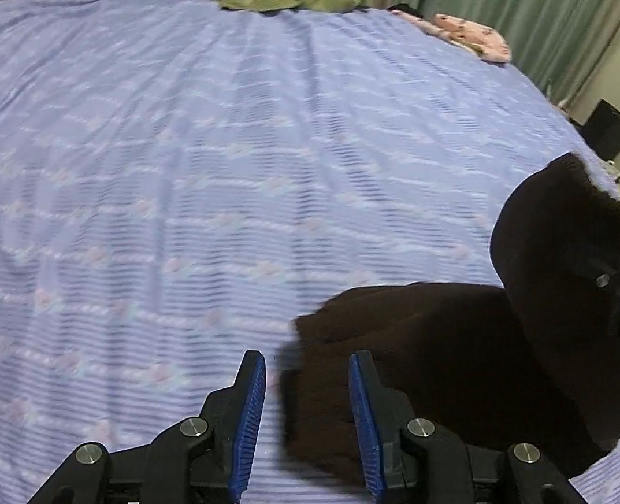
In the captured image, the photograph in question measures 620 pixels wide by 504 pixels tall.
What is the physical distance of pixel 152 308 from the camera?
0.283m

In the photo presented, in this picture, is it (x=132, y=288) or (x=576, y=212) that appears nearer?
(x=576, y=212)

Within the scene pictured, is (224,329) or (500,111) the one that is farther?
(500,111)

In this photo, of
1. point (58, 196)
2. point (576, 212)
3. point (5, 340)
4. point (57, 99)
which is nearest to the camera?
point (576, 212)

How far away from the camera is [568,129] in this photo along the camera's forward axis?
859 millimetres

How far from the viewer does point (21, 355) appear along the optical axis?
23.0 centimetres

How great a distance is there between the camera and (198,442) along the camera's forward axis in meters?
0.069

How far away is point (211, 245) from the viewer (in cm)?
32.7

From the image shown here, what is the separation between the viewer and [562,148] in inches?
28.01

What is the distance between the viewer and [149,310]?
11.08 inches

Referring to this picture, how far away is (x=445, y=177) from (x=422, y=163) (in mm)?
37

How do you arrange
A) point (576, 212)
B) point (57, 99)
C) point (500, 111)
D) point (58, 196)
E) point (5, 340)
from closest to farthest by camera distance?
1. point (576, 212)
2. point (5, 340)
3. point (58, 196)
4. point (57, 99)
5. point (500, 111)

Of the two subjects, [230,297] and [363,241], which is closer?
[230,297]

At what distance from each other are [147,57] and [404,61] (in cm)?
55.9

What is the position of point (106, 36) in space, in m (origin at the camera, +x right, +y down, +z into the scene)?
(-0.459, -0.500, 0.601)

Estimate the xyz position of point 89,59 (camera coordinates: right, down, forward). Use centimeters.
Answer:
(-42.5, -38.4, 51.9)

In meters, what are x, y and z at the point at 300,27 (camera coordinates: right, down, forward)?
(-0.020, -0.524, 0.707)

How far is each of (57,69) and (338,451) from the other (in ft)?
2.480

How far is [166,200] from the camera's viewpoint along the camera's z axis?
34.5 centimetres

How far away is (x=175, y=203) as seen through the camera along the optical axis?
1.135ft

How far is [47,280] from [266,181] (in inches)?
9.97

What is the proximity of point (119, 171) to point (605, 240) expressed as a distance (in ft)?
1.409

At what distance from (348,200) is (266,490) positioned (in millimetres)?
298
